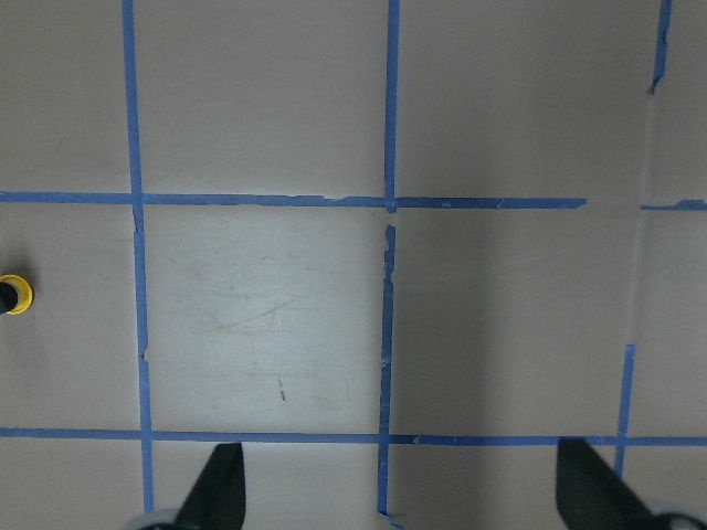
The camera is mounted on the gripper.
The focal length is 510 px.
Q1. Estimate how far from the lens pixel column 620, row 513 is. Answer in inches. Roughly is fine.
A1. 4 inches from the camera.

Q2. What's the distance from my viewpoint to pixel column 556, row 420 in inches? Roughly is fine.
A2. 20 inches, roughly.

Q3. Estimate the distance between the camera and pixel column 616, row 200. Answer in inches. Roughly is fine.
A3. Depth: 19 inches.

Q4. So how far away from us is pixel column 16, row 419 in this picture in inches? Roughly is fine.
A4. Estimated at 21 inches.

Q5. camera to pixel column 571, row 141 distance pls
Answer in inches. Roughly is fine.
A5. Estimated at 19 inches.

Q6. Quick one: depth of pixel column 611, row 422 in inches? Roughly is fine.
A6. About 20 inches from the camera.

